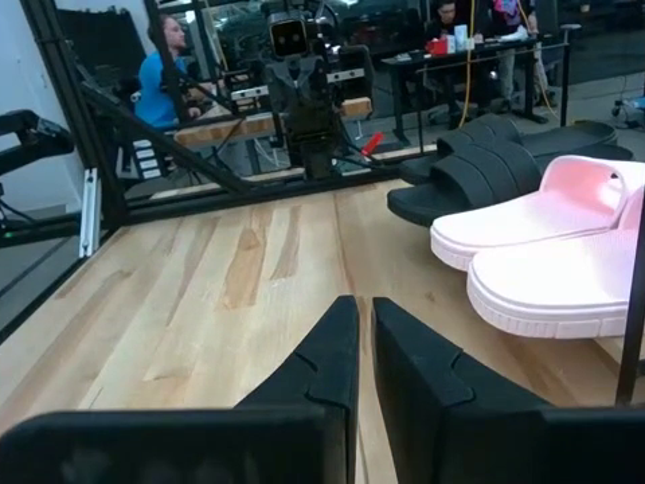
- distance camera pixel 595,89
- 454.7 cm
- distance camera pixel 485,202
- 41.8 cm
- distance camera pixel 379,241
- 53.7 cm
